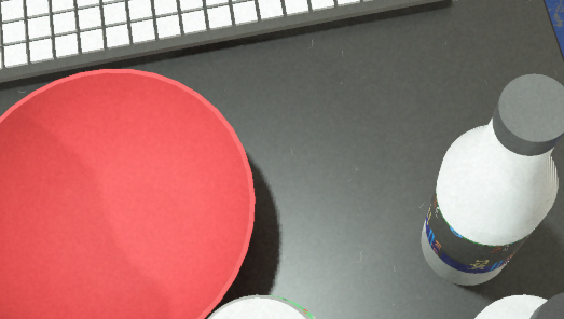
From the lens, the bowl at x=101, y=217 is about 571 mm away.
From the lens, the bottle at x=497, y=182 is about 377 mm away.
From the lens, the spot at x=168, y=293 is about 545 mm away.
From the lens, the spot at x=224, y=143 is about 532 mm away.
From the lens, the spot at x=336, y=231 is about 557 mm away.
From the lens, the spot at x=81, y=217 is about 573 mm away.
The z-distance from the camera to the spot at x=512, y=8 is 601 mm.
